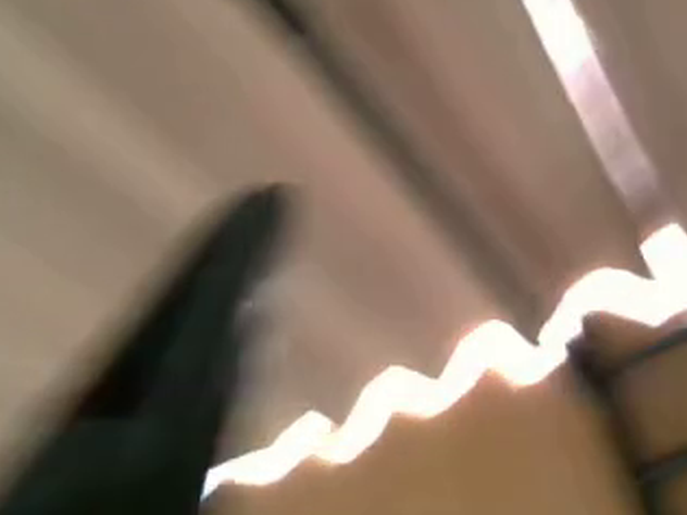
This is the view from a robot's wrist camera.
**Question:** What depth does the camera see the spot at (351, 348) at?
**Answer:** About 105.3 centimeters from the camera.

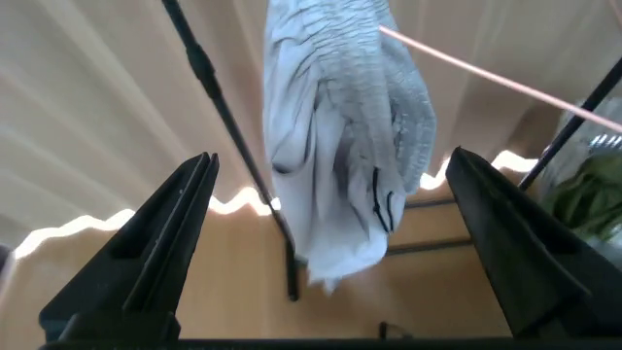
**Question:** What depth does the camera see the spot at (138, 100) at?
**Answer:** About 76.8 centimeters from the camera.

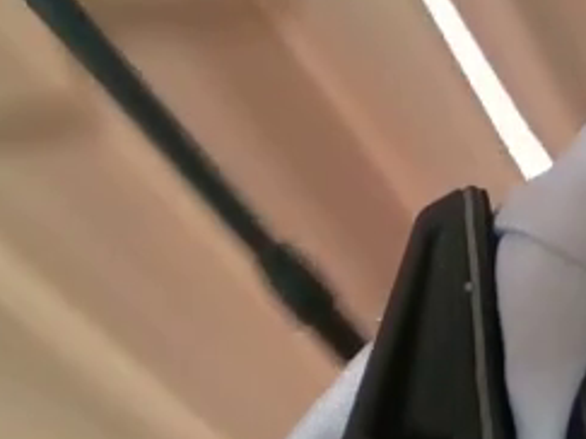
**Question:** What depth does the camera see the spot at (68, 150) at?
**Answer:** About 61.7 centimeters from the camera.

